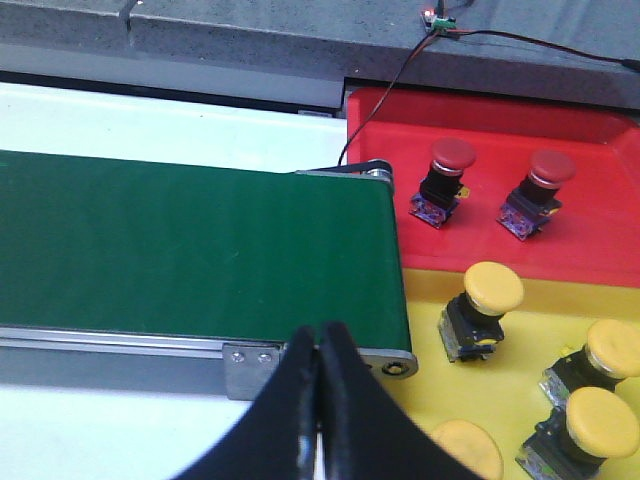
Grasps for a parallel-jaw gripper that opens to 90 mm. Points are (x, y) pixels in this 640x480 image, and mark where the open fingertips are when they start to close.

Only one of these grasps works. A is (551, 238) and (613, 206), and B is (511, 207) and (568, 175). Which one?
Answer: B

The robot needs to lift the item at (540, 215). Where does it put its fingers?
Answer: [[506, 176], [573, 204]]

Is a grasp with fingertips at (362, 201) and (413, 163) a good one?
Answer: No

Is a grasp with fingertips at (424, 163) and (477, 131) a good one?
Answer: No

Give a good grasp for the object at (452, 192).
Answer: [[409, 170], [479, 184]]

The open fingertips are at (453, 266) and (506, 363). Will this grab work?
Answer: Yes

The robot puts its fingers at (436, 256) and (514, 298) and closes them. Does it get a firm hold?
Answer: No

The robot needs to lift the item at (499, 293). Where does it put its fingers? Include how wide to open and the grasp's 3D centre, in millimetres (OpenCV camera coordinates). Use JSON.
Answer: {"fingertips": [[439, 288], [522, 335]], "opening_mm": 60, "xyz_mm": [111, 56, 336]}

